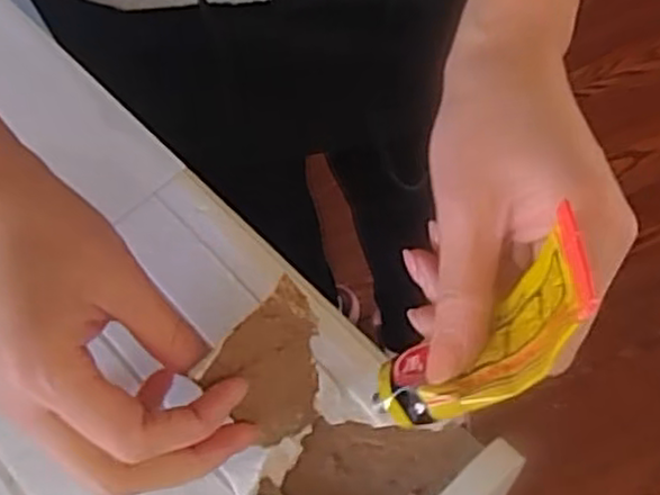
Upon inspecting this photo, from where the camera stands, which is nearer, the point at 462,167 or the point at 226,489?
the point at 462,167

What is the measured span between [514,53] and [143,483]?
197 mm

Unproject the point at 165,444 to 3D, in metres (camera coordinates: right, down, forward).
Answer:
(-0.055, 0.066, 0.262)

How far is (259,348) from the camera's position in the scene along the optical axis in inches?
11.37

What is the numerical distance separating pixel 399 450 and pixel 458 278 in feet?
0.31

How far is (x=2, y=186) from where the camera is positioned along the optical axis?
272mm

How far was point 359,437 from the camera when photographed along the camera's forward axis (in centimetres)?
32.0

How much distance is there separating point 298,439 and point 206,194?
13.1 centimetres

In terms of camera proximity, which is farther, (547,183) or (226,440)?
(226,440)

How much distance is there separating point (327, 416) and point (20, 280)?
0.13 m

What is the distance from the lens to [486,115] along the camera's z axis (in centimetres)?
25.9

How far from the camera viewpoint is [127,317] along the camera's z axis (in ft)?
0.91

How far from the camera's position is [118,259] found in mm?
279

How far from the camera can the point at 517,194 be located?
0.25 m

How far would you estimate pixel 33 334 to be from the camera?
0.25 meters

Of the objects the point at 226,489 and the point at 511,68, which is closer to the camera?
the point at 511,68

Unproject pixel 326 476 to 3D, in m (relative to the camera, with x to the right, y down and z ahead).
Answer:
(-0.001, 0.093, 0.315)

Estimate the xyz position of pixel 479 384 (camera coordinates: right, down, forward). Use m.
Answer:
(0.049, 0.045, 0.250)

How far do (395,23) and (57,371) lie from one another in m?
0.35

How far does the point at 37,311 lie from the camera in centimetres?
25.5

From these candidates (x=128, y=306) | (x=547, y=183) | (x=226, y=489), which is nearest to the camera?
(x=547, y=183)

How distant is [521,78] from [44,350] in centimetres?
18.1

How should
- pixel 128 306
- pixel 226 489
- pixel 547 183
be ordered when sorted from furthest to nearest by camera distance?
1. pixel 226 489
2. pixel 128 306
3. pixel 547 183
